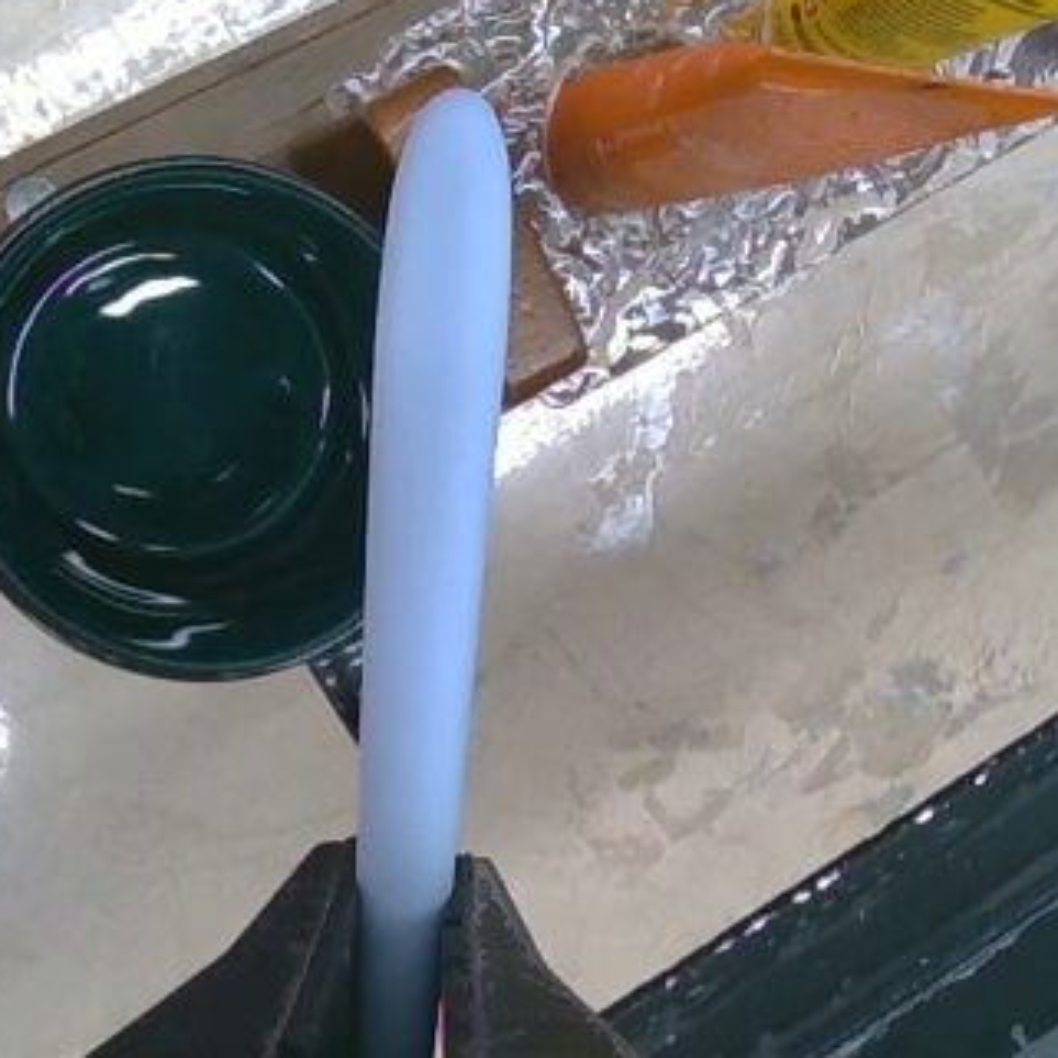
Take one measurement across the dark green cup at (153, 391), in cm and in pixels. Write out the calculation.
Actual span ≈ 8.5 cm
Edge pixels: (139, 669), (165, 159)
Span in the image = sqrt((165 - 139)^2 + (669 - 159)^2) = 511 px
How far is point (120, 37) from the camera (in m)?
0.30
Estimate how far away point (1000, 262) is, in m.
0.38
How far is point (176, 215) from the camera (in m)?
0.24
